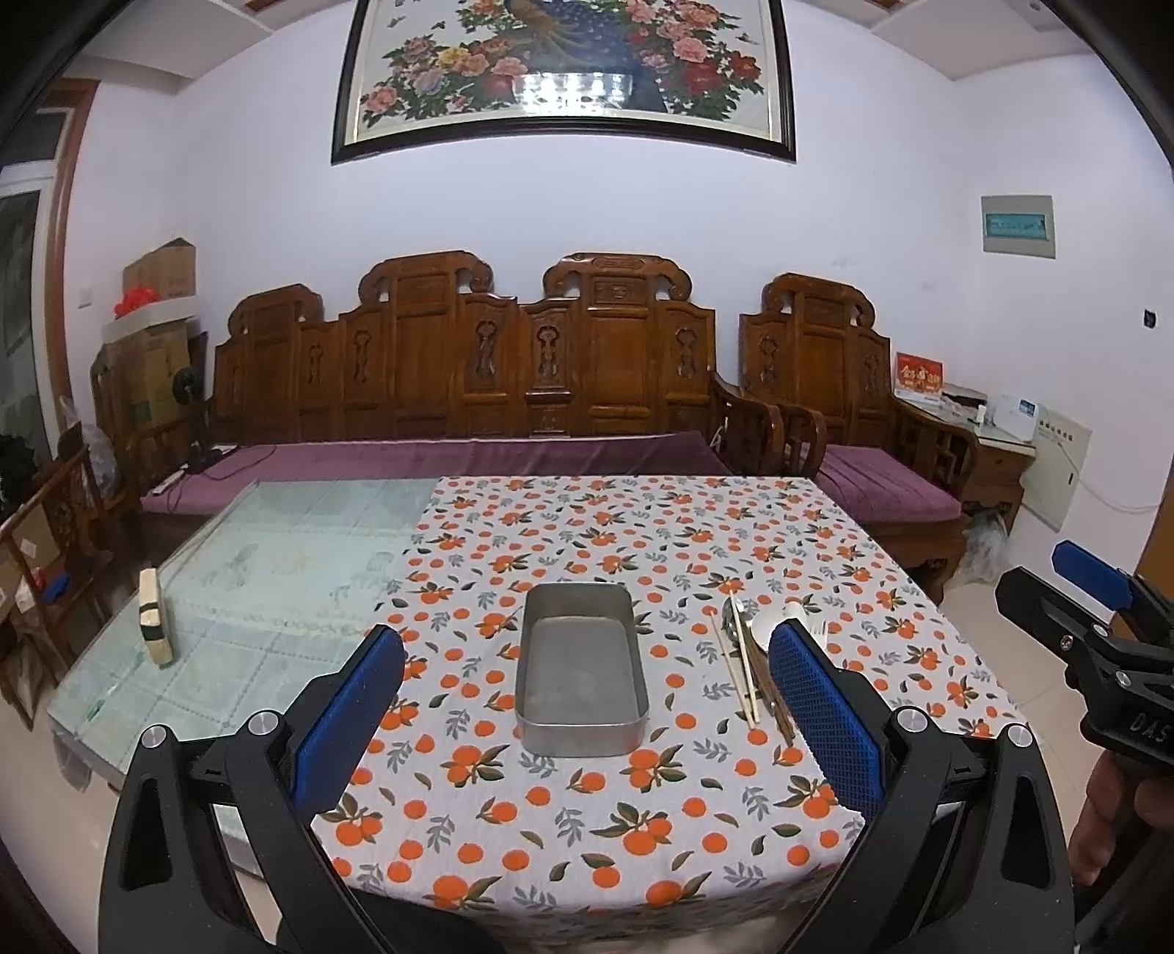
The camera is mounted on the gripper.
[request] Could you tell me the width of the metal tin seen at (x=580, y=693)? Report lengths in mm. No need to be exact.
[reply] About 136 millimeters
